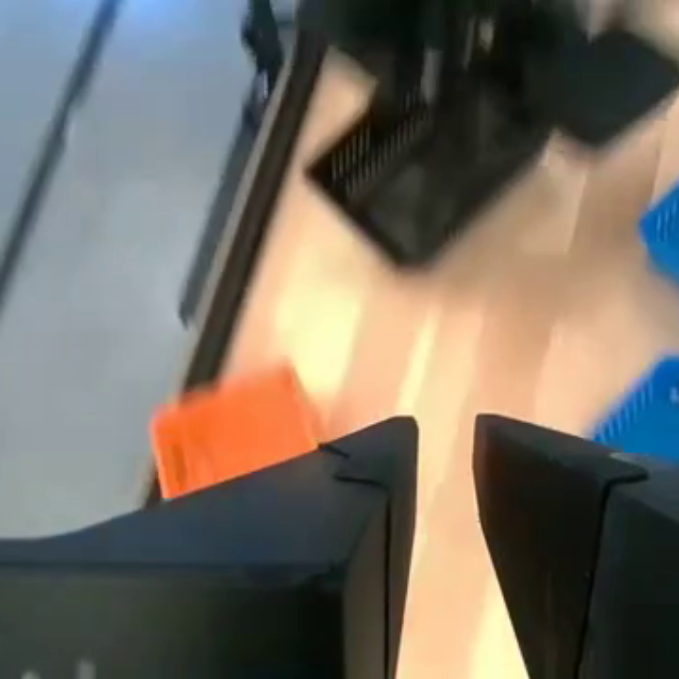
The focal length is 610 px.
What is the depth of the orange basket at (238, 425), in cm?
43.5
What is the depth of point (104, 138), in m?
1.775
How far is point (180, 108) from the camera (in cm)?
173.5
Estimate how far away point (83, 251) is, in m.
1.692
